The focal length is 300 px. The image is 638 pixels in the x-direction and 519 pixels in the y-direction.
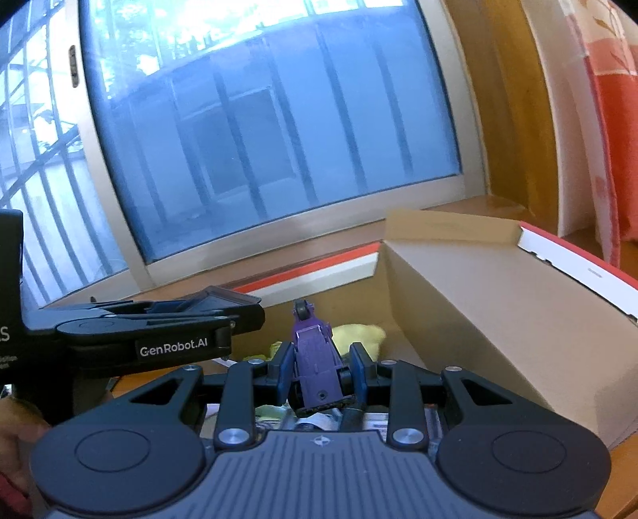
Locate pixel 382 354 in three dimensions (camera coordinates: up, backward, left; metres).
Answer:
(-0.096, -0.364, -0.074)

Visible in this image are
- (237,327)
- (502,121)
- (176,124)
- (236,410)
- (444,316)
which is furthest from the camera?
(176,124)

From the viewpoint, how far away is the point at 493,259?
327 mm

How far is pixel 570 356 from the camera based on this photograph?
0.492 feet

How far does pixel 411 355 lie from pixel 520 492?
12.88 inches

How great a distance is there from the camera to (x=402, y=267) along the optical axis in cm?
32.1

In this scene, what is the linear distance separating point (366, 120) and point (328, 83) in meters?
0.096

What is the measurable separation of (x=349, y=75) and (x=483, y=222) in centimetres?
33.6

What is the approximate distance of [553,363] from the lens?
0.146 m

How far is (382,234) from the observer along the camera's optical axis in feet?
1.552

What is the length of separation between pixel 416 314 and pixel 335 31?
49.1 cm

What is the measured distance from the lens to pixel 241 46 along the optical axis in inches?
15.60

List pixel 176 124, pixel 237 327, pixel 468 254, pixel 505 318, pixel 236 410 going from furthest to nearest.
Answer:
pixel 176 124, pixel 468 254, pixel 505 318, pixel 237 327, pixel 236 410

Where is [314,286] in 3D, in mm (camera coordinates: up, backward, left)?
(-10, -377, 12)

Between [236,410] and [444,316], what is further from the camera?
[444,316]

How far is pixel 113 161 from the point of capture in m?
0.448

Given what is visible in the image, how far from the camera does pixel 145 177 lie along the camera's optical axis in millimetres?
477

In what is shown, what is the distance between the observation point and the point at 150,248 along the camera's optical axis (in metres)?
0.533

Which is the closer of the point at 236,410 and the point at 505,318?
the point at 236,410

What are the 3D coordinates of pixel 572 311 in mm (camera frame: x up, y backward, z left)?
(-32, -210, -238)

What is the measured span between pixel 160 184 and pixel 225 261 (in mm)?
202

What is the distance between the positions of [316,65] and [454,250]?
0.387m

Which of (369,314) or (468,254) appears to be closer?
(468,254)
